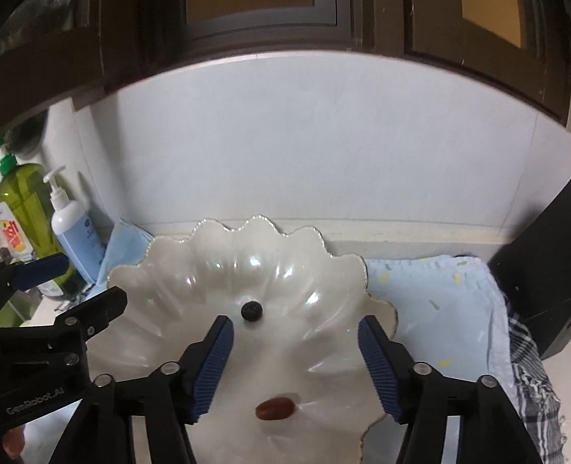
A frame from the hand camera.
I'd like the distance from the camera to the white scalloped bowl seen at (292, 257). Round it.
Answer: Approx. 10 inches.
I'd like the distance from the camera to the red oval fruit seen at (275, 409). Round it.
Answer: Approx. 6 inches.
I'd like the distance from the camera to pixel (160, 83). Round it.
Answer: Approx. 8 inches.
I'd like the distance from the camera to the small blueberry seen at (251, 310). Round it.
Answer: Approx. 9 inches.
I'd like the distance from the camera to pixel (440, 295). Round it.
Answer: Approx. 9 inches.
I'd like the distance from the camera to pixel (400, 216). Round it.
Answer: Approx. 11 inches.
